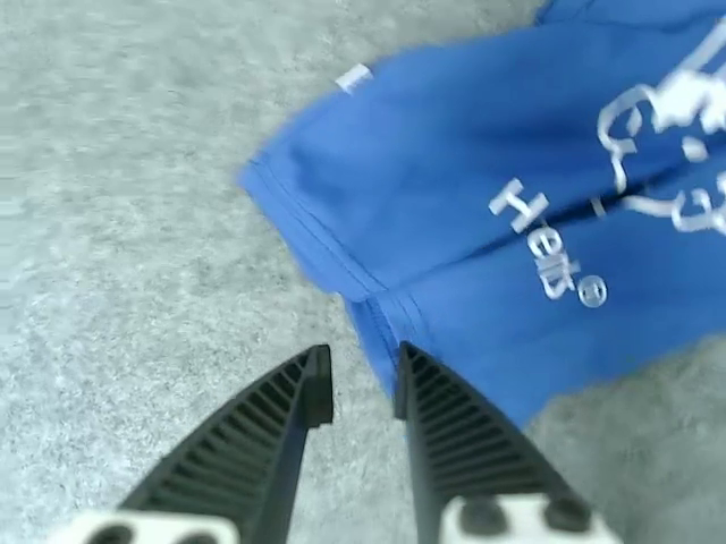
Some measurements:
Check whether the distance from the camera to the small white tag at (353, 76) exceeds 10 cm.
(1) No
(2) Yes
(2)
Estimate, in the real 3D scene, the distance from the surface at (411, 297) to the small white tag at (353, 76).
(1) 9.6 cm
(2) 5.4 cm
(1)
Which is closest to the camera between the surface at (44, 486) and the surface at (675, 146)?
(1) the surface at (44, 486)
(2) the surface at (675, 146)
(2)
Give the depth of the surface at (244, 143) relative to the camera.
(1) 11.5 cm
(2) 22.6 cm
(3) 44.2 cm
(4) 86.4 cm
(2)
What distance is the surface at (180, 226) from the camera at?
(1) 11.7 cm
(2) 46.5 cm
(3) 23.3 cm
(3)
